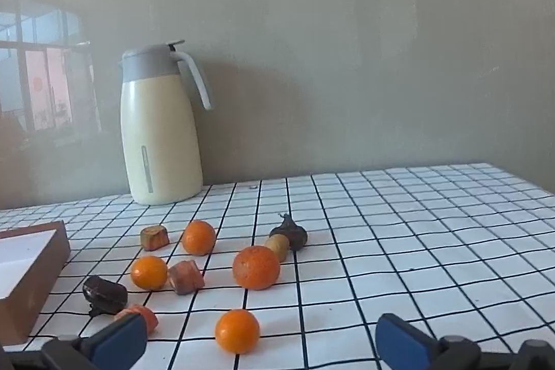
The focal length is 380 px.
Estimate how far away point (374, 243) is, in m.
0.400
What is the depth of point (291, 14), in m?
0.617
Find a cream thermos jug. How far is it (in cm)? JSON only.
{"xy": [160, 146], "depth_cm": 58.3}
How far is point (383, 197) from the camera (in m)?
0.541
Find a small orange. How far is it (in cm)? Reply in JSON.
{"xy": [237, 326], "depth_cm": 24.5}
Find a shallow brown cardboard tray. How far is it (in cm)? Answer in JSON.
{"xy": [10, 314], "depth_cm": 25.9}
